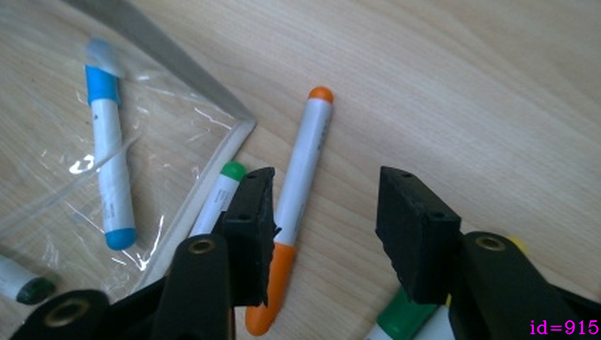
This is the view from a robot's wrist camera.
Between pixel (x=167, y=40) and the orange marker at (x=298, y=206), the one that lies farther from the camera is the orange marker at (x=298, y=206).
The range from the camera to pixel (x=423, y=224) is 72 millimetres.
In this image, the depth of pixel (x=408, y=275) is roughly 78 millimetres.
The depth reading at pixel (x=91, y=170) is 192 millimetres.
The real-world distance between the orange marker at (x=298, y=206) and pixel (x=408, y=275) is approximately 92 millimetres.
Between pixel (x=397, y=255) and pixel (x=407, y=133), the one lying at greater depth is pixel (x=407, y=133).
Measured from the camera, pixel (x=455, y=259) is 71 millimetres away.
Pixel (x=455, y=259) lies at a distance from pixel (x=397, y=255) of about 18 millimetres.
